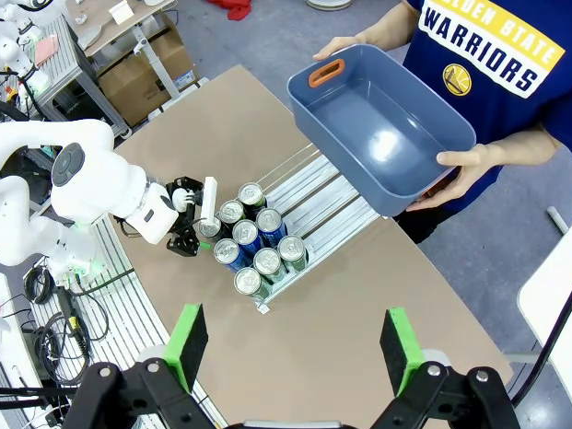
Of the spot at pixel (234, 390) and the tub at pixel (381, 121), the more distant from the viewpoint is the spot at pixel (234, 390).
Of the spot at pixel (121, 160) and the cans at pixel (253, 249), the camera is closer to the spot at pixel (121, 160).
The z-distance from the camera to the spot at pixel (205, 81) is 2.10 meters.
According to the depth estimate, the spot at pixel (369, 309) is 0.70 meters from the camera.
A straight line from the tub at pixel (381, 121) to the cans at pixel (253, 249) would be 0.35 meters long.
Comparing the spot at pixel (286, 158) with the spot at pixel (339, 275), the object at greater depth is the spot at pixel (286, 158).
